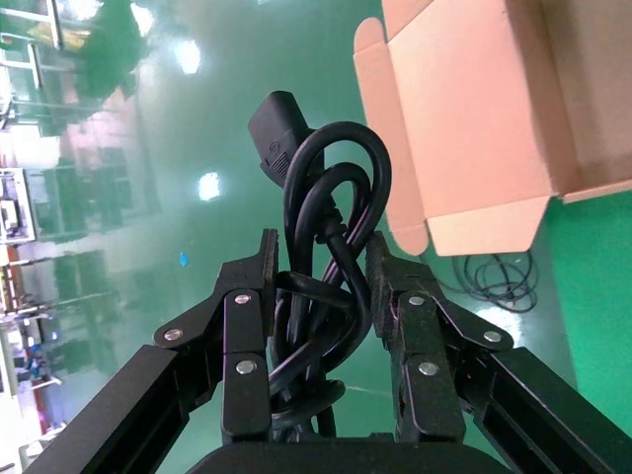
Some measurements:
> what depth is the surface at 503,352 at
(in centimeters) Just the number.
10.6
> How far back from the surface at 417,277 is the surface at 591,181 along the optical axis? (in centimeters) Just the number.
24.0
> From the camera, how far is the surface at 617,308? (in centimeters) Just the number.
38.8
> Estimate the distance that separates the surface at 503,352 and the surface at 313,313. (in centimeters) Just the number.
6.7
